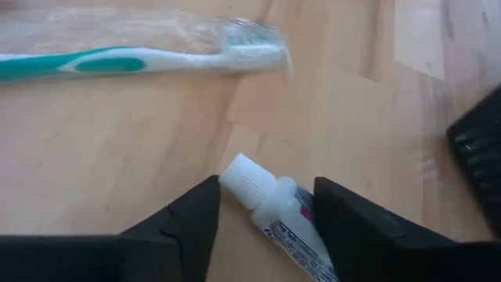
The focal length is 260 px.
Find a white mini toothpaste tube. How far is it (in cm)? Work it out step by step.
Location: (272, 196)
Opposite edges: (231, 162), (325, 248)
Span in pixels = √((325 − 231)² + (248 − 162)²) = 127 px
Real span ≈ 4.8 cm
Depth = focal length × real span / span in pixels = 260 × 4.8 / 127 = 9.8 cm
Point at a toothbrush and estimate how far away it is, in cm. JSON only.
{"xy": [253, 51], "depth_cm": 13.3}
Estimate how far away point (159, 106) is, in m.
0.120
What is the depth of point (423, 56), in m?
0.179
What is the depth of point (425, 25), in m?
0.195
